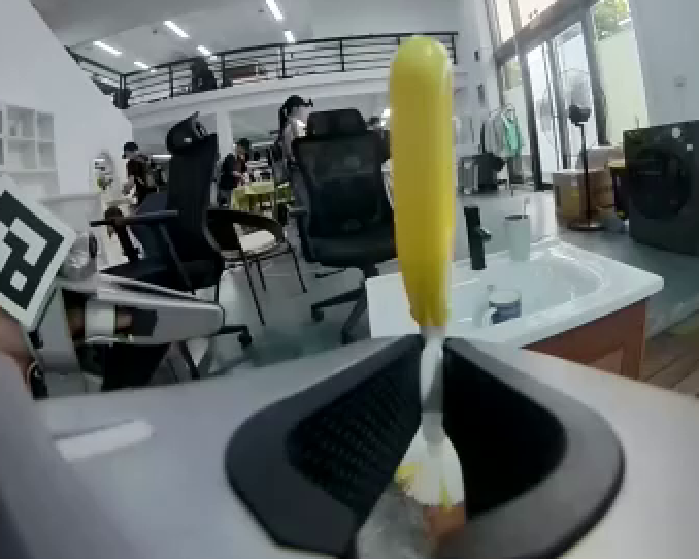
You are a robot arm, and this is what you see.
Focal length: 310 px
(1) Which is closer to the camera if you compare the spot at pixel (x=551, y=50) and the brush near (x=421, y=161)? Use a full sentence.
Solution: Of the spot at pixel (x=551, y=50) and the brush near (x=421, y=161), the one in front from the camera's view is the brush near (x=421, y=161).
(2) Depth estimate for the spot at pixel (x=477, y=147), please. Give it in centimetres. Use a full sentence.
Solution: The spot at pixel (x=477, y=147) is at a depth of 511.4 centimetres.
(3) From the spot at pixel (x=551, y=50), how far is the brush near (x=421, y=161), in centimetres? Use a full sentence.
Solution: The direct distance between the spot at pixel (x=551, y=50) and the brush near (x=421, y=161) works out to 476.8 centimetres.
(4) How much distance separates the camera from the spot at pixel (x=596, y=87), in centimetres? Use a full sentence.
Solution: The z-distance from the camera to the spot at pixel (x=596, y=87) is 226.3 centimetres.
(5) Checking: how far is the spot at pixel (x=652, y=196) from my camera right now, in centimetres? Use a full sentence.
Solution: The distance between the lens and the spot at pixel (x=652, y=196) is 138.0 centimetres.
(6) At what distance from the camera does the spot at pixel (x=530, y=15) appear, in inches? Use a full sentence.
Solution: The spot at pixel (x=530, y=15) sits 113.3 inches from the camera.
